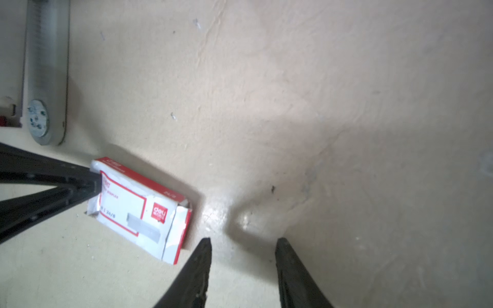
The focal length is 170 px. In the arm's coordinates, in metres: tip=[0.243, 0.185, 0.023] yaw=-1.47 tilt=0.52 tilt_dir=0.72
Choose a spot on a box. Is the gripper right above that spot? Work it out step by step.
Box: pixel (146, 212)
Where the gripper would land: (247, 240)
Gap right in the picture: about -0.062 m
Gap up in the picture: about 0.014 m
Picture right, in the arm's axes = (cos(yaw), sin(yaw)) = (cos(-1.47), sin(-1.47)) = (0.101, -0.995)
Picture up, in the arm's axes = (-sin(yaw), cos(yaw)) = (0.995, 0.101)
Move = gap right * picture right + gap up * picture up = -0.062 * (0.101, -0.995) + 0.014 * (0.995, 0.101) = (0.008, 0.063) m
New position = tip + move = (0.243, 0.185) + (0.008, 0.063) = (0.251, 0.248) m
Distance to move = sqrt(0.008^2 + 0.063^2) = 0.064 m
Lined up (within 0.02 m)? 0.064 >= 0.02, so no
